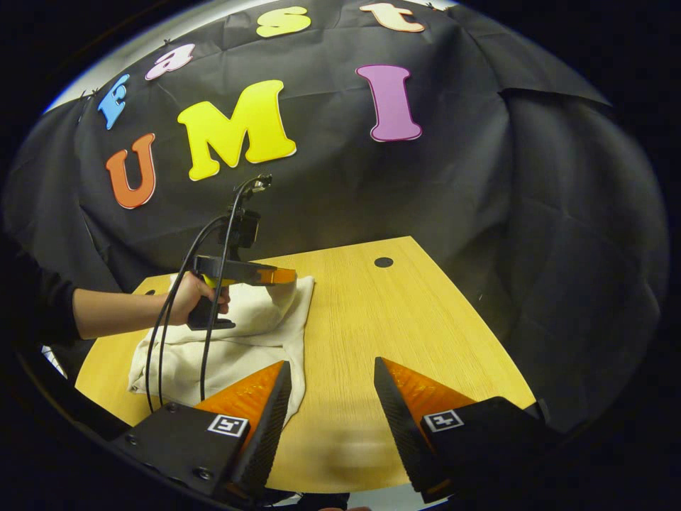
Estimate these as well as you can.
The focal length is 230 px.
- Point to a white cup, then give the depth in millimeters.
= not found
- Can you see the cream garment?
= yes
